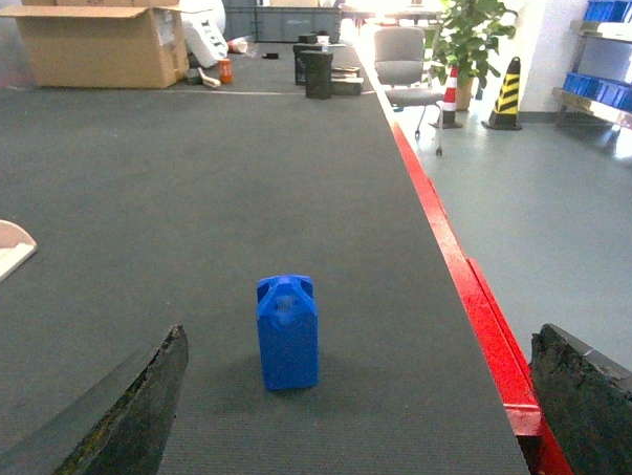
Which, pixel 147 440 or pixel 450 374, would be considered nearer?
pixel 147 440

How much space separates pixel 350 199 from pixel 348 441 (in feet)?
1.440

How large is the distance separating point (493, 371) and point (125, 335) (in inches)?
13.53

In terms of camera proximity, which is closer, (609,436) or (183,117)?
(609,436)

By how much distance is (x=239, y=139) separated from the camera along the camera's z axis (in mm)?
959

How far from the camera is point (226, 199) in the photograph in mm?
681

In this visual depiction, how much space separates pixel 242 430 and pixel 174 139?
787 millimetres

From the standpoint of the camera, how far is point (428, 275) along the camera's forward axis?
0.493 meters

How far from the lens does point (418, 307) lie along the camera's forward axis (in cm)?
43.7

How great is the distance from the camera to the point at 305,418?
1.045 ft

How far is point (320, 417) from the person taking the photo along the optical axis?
1.048ft

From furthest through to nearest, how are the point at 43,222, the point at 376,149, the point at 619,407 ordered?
the point at 376,149 → the point at 43,222 → the point at 619,407

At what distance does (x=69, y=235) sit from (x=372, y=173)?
20.07 inches

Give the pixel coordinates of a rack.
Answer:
(606,30)

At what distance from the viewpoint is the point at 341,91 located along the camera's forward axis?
4.434 feet

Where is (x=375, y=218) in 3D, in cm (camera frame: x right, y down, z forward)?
(8.9, -2.8, 62.6)

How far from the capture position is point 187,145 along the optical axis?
3.038 feet

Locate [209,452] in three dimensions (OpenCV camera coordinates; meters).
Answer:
(-0.076, 0.153, 0.294)
